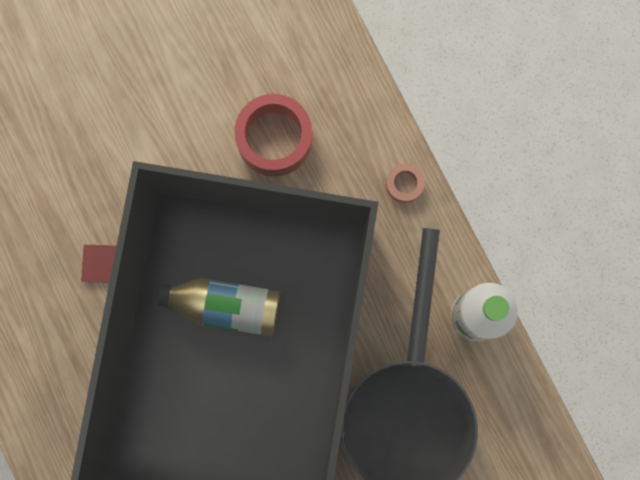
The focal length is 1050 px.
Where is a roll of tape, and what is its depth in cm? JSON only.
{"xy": [410, 171], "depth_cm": 141.3}
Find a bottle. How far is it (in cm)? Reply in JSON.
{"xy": [224, 305], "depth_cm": 134.3}
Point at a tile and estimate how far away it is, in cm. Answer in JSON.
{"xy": [97, 263], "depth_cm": 140.3}
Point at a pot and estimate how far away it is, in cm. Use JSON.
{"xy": [411, 405], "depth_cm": 138.6}
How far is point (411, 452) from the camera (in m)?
1.378
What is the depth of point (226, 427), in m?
1.383
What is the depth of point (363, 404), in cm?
138.6
